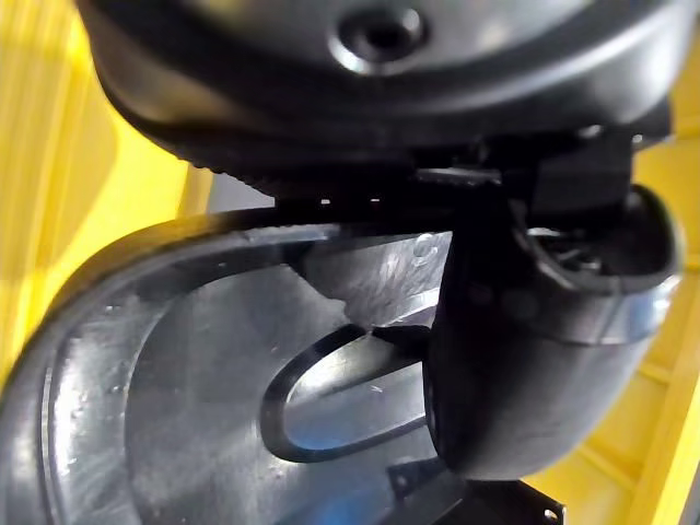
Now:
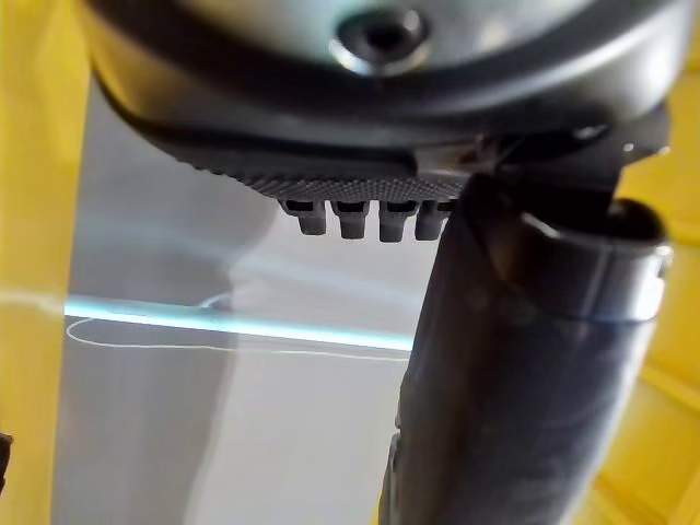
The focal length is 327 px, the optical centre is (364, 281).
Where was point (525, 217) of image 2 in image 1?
on the gripper
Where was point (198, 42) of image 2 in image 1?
on the gripper
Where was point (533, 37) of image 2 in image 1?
on the gripper
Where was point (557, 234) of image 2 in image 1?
on the gripper
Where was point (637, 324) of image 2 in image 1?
on the gripper
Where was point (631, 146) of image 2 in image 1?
on the gripper
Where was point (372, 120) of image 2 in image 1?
on the gripper
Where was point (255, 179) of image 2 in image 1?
on the gripper
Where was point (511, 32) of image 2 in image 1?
on the gripper
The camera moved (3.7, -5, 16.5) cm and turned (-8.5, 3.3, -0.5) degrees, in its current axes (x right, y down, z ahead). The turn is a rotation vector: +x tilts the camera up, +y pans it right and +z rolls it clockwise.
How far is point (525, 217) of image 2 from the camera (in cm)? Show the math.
Match in image 1: it moves with the camera, so can't triangulate
Estimated depth ≈ 4.5 cm
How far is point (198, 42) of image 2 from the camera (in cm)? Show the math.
Match in image 1: it moves with the camera, so can't triangulate
Estimated depth ≈ 4.5 cm
